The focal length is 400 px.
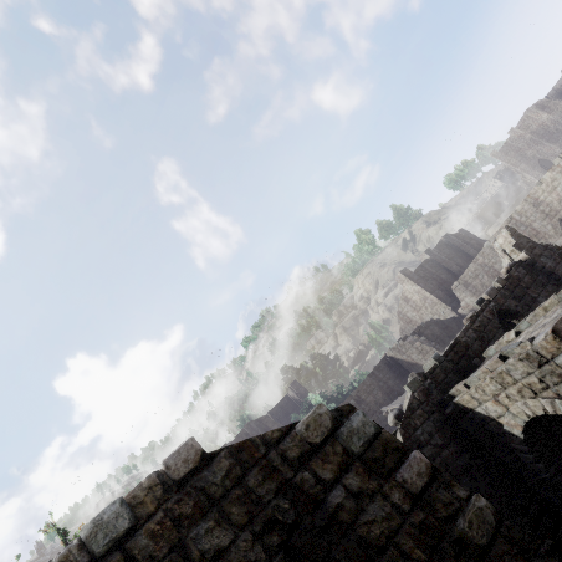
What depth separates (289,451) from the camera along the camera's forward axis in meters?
5.93

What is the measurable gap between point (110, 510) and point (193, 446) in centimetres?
133

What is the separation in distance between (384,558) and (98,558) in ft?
12.1

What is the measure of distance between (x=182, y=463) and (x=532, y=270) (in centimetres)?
1808

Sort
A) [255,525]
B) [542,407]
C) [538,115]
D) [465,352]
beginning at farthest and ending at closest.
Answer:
1. [538,115]
2. [465,352]
3. [542,407]
4. [255,525]

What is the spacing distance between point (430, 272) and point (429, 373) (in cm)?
3395

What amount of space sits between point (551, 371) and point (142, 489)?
9.42m

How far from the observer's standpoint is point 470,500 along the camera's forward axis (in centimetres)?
593

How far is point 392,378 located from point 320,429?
32.4 metres

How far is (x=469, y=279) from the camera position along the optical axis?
39.2 m

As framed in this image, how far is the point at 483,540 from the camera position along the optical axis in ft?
18.5

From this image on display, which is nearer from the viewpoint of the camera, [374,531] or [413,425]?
[374,531]

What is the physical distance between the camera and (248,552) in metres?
5.11

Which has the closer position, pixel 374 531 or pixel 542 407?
pixel 374 531

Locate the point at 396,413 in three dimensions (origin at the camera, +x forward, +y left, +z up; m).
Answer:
(13.32, -3.66, -4.32)

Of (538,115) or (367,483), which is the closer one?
(367,483)

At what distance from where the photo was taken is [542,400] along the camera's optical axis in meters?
10.4

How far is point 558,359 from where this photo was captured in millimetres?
9416

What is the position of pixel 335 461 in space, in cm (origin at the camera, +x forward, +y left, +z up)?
(595, -77, -268)

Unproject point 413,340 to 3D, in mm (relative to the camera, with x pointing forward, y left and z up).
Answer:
(34572, -10897, -5008)

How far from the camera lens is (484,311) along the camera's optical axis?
16.4m

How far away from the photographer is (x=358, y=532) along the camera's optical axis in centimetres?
546

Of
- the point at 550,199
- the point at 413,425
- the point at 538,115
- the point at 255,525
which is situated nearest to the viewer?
the point at 255,525
